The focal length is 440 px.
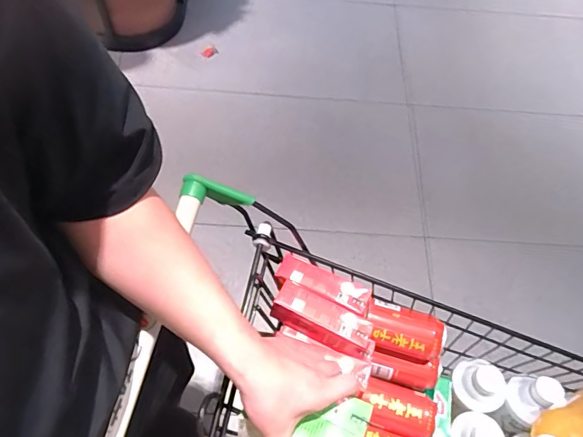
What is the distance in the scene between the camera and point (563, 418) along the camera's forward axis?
620mm

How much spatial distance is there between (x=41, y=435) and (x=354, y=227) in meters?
1.39

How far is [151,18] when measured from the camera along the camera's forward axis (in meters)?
1.74

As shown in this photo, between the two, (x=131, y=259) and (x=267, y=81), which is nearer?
(x=131, y=259)

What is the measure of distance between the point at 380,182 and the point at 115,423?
1591mm

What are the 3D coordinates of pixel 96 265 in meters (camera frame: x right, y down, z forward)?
(-0.172, 0.041, 0.385)

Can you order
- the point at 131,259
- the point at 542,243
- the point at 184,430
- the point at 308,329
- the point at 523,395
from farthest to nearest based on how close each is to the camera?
the point at 542,243 → the point at 184,430 → the point at 523,395 → the point at 308,329 → the point at 131,259

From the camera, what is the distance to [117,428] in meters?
0.42

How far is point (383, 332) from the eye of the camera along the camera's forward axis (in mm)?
644

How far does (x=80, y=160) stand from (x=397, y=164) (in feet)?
5.54

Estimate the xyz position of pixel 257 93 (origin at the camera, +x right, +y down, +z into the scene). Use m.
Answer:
(-0.138, -0.508, 1.797)

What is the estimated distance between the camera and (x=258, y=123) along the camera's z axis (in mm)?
1834

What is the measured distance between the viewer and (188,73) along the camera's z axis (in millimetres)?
1879

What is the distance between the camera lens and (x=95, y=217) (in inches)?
14.34

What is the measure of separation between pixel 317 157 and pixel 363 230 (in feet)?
1.41

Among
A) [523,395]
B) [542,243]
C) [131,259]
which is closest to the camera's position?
[131,259]

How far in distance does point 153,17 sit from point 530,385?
174.5cm

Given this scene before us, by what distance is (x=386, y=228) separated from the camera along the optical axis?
1635mm

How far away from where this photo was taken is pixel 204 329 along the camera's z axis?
40.3 centimetres

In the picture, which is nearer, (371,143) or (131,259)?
(131,259)

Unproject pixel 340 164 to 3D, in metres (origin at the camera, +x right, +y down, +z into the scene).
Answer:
(0.207, -0.228, 1.892)

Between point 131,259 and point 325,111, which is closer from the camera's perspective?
point 131,259
